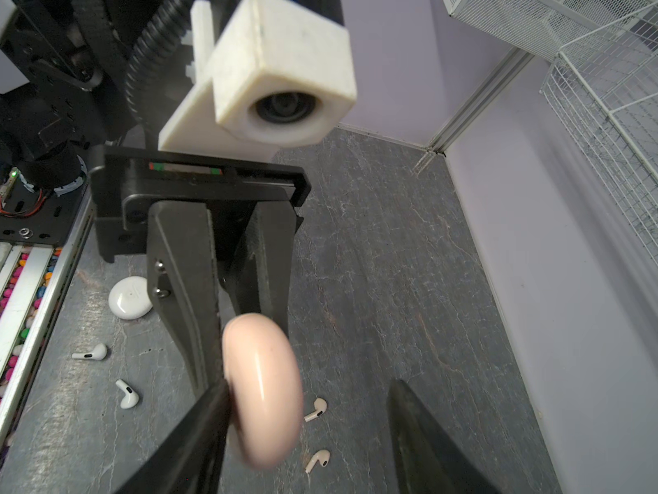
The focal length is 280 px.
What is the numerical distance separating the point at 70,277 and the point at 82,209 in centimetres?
8.8

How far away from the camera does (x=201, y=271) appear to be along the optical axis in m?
0.105

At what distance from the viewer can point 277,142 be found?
9.0 centimetres

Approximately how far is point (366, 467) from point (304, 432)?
9.0cm

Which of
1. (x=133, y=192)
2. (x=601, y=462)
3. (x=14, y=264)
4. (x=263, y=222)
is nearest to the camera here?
(x=133, y=192)

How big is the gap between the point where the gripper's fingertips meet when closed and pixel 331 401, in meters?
0.319

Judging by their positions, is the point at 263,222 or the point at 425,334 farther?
the point at 425,334

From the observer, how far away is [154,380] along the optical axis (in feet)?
1.017

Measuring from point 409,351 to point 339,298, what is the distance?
136 millimetres

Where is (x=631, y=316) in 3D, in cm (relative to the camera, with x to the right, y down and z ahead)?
(43.7, 9.4, 44.1)

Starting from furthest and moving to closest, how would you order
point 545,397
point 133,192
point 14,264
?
point 545,397, point 14,264, point 133,192

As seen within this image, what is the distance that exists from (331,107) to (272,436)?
0.094 meters

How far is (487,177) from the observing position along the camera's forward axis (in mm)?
662

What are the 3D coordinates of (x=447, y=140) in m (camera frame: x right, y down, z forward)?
(0.314, -0.267, 0.762)

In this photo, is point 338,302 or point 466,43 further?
point 466,43

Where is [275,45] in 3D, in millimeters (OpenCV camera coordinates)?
(-12, -43, 61)

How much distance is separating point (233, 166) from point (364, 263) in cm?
38.9

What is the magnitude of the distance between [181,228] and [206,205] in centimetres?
1.5

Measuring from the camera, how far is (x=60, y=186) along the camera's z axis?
0.320m

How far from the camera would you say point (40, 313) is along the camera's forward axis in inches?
11.54

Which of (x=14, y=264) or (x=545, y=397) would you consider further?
(x=545, y=397)

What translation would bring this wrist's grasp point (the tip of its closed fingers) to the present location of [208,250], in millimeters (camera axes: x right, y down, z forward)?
(-40, -46, 13)

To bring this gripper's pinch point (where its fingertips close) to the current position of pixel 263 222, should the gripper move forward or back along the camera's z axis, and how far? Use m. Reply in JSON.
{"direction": "forward", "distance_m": 0.031}

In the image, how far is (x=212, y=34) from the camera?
0.076 metres

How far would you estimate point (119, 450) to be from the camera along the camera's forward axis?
275mm

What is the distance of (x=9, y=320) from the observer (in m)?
0.281

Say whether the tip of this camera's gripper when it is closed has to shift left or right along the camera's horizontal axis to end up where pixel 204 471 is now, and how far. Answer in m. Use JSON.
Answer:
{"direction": "left", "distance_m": 0.026}
